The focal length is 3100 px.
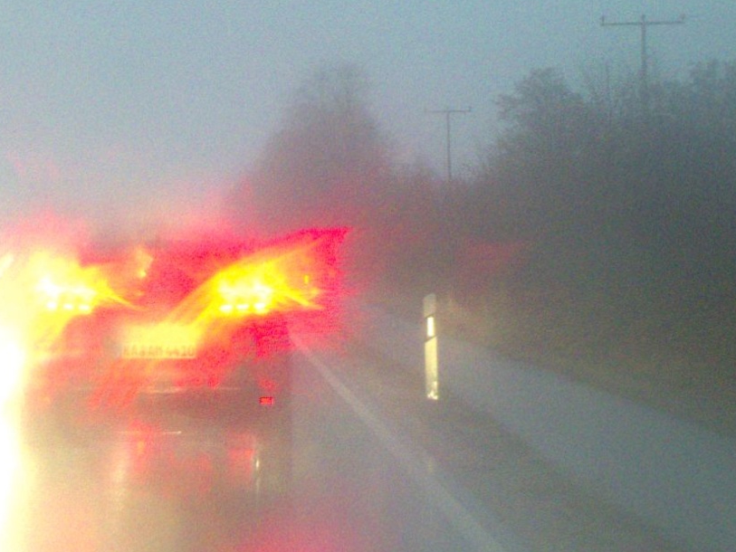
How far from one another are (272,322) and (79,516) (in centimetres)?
165

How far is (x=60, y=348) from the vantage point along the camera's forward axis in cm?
1881

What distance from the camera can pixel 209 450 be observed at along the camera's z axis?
18925 mm

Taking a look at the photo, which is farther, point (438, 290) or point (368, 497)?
point (438, 290)

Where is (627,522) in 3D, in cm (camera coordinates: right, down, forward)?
(157, 149, 1885)

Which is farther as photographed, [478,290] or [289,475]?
[478,290]

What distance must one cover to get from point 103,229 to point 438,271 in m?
12.6

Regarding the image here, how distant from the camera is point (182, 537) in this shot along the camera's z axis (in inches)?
747

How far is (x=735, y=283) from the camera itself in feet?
142

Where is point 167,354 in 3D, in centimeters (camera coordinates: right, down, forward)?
(-121, 47, 1878)

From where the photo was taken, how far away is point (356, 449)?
1882 centimetres

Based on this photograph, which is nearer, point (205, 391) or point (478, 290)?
point (205, 391)

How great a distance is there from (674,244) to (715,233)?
0.63 m

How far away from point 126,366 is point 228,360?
62 centimetres

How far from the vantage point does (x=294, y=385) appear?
1890cm

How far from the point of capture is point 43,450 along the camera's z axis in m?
18.8

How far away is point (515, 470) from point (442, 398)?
9477 millimetres

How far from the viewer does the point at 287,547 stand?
1893 cm

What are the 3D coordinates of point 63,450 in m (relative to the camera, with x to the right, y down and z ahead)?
(-1.85, 1.05, 18.81)

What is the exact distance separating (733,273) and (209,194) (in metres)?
25.1

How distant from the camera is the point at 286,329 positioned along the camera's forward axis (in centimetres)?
1889
